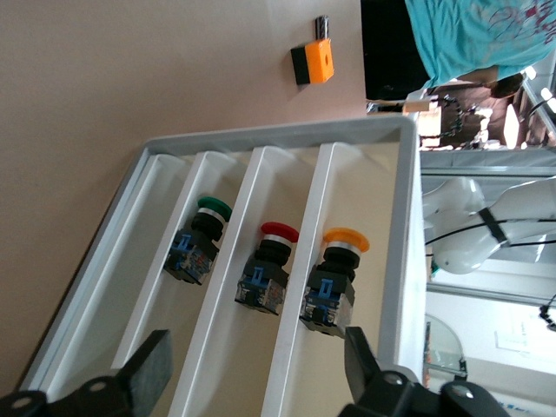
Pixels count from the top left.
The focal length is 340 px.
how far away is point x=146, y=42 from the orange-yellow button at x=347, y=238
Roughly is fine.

31 cm

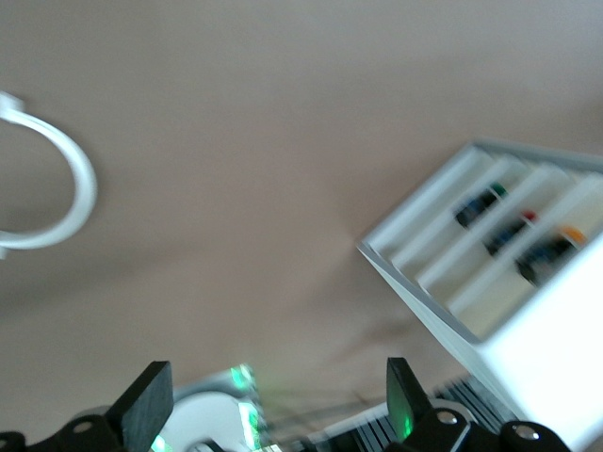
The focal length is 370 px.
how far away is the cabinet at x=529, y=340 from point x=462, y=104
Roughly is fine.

38 cm

